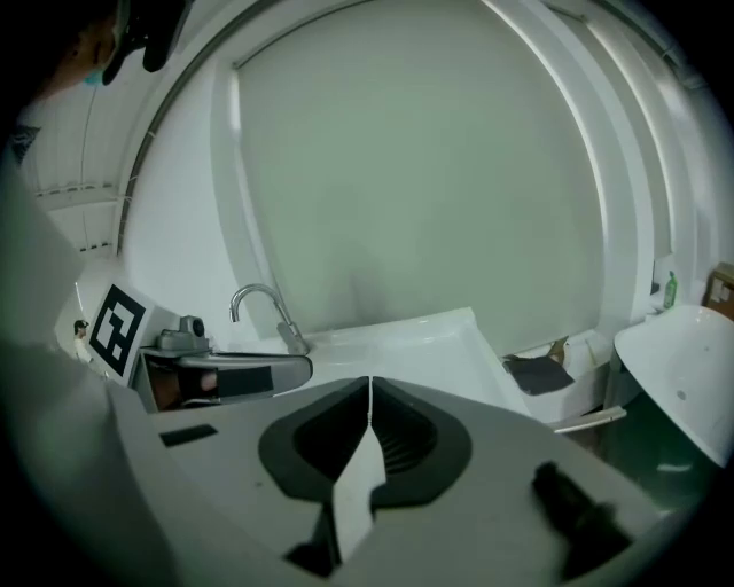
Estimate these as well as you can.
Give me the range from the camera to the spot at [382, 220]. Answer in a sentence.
By my estimate, the spot at [382, 220] is 59.8 centimetres from the camera.
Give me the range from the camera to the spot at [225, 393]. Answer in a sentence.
By my estimate, the spot at [225, 393] is 8.8 centimetres from the camera.
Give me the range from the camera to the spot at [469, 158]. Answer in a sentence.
By my estimate, the spot at [469, 158] is 46.3 centimetres from the camera.
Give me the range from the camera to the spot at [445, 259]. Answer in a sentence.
By my estimate, the spot at [445, 259] is 59.4 centimetres from the camera.
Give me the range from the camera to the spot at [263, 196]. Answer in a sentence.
By my estimate, the spot at [263, 196] is 65.7 centimetres from the camera.
